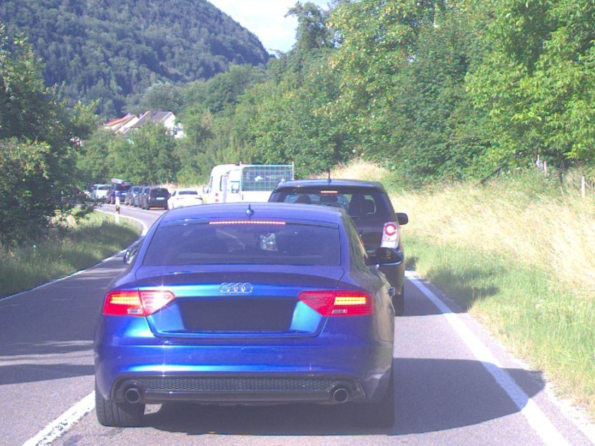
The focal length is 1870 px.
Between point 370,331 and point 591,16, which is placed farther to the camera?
point 591,16

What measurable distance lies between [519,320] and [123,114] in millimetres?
33252

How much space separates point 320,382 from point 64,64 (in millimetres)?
35192

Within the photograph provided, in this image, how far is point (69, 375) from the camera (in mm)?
14897

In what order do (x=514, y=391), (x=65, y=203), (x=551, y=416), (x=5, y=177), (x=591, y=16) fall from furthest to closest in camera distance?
1. (x=65, y=203)
2. (x=591, y=16)
3. (x=5, y=177)
4. (x=514, y=391)
5. (x=551, y=416)

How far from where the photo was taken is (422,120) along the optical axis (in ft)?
235

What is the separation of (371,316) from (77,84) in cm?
4121

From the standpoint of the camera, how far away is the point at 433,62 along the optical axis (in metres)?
70.2

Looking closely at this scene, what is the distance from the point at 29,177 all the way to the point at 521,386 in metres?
27.5

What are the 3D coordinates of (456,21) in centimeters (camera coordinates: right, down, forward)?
(598, -753, 7013)

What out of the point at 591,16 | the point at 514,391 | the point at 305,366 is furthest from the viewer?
the point at 591,16

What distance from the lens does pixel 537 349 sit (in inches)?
659

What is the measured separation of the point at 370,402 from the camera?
10661 mm

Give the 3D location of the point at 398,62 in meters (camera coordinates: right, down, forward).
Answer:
(4.07, -6.42, 75.28)

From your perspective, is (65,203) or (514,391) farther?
(65,203)

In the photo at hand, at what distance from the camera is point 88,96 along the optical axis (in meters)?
52.5

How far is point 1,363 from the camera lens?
1579 cm

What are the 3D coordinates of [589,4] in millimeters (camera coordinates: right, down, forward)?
(6500, -4839, 41489)

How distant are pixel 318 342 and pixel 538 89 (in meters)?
34.6

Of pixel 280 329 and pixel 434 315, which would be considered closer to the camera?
pixel 280 329

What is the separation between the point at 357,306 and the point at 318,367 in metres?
0.44

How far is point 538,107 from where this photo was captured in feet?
158

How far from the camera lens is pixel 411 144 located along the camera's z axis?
3094 inches
